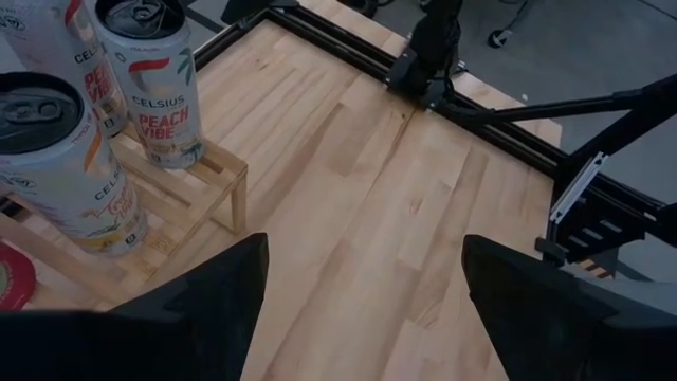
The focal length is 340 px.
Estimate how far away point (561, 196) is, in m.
0.701
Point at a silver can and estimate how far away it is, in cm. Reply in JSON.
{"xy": [46, 25], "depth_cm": 23.4}
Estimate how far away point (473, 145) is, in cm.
72.7
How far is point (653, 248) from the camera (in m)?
1.922
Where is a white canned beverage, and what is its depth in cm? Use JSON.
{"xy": [144, 31], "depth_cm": 22.3}
